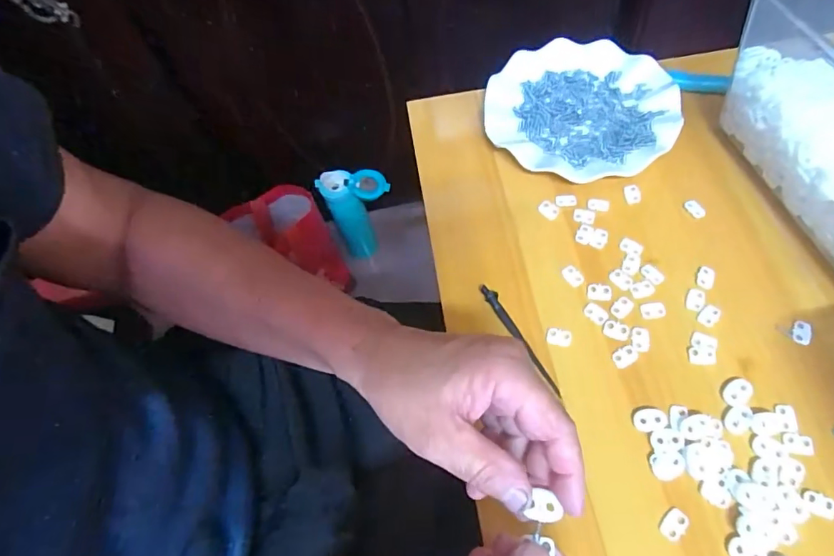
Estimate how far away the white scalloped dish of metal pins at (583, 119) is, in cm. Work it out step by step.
Endpoints: (482, 109), (682, 109)
Real size ~ 19.7 cm
Apparent size = 682 - 482 = 200 px
Focal length ~ 480 px
Distance from the camera = focal length * real size / apparent size = 480 * 19.7 / 200 = 47.3 cm
